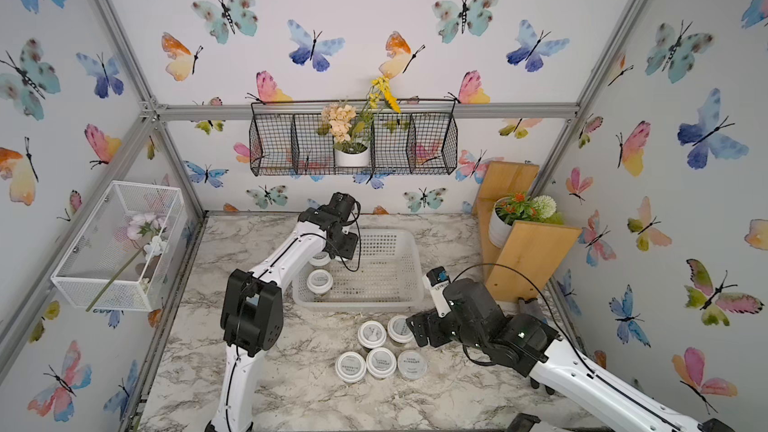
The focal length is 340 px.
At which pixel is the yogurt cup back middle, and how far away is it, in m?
(371, 334), 0.871 m
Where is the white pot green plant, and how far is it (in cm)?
(506, 210), 94.3 cm
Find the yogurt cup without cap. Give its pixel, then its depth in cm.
(411, 364), 83.8 cm
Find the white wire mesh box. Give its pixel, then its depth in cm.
(130, 246), 75.0 cm
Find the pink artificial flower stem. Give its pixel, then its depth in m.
(146, 232), 0.766 m
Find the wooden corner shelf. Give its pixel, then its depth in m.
(530, 256), 0.858 m
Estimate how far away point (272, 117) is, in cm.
95.2
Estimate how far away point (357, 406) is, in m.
0.824
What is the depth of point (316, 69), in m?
0.896
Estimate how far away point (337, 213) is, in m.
0.776
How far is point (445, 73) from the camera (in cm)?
90.8
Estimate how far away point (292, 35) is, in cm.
83.1
